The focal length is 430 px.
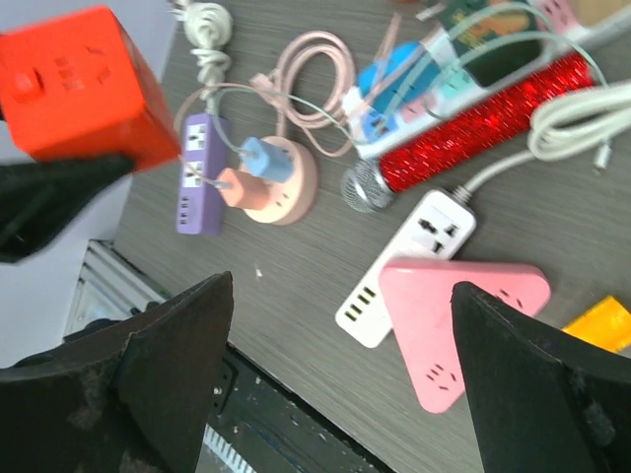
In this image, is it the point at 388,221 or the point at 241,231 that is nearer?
the point at 388,221

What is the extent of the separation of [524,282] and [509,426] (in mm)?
255

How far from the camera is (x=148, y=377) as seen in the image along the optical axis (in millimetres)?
91

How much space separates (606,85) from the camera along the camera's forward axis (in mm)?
306

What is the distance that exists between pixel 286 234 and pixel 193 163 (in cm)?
16.9

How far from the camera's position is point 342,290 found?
460 millimetres

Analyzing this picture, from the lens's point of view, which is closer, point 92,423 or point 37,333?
point 92,423

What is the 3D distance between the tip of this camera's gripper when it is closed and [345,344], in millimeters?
320

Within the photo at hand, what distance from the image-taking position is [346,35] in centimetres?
47.7

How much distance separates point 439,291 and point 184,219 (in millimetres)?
369

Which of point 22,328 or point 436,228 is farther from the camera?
point 22,328

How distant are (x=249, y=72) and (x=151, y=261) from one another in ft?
1.05

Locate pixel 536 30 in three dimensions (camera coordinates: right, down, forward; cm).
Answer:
(15.5, -14.5, 28.6)

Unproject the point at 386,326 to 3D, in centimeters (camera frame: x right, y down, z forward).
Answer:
(6.7, 8.4, 39.1)

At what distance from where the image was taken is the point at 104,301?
29.12 inches

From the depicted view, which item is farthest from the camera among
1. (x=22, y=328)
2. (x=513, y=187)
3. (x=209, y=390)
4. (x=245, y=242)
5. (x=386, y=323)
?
(x=22, y=328)

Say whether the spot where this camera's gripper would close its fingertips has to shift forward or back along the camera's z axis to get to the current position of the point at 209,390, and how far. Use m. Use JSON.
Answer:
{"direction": "back", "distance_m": 0.019}

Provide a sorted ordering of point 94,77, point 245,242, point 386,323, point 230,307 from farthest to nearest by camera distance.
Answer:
point 245,242, point 386,323, point 94,77, point 230,307

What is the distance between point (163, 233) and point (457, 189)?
1.501 feet

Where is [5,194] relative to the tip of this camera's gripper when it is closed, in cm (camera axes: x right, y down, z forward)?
(-14.9, -3.6, 5.4)

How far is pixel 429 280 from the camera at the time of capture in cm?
33.9

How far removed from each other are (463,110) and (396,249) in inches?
5.34

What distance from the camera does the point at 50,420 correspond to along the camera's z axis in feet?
0.21

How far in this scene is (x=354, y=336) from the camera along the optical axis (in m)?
0.41

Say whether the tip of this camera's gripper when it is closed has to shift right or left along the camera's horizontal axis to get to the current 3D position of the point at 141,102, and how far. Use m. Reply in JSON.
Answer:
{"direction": "left", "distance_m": 0.088}

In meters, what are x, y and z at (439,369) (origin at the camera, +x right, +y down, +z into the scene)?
(0.105, 0.112, 0.351)

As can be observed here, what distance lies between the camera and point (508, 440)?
0.09 m
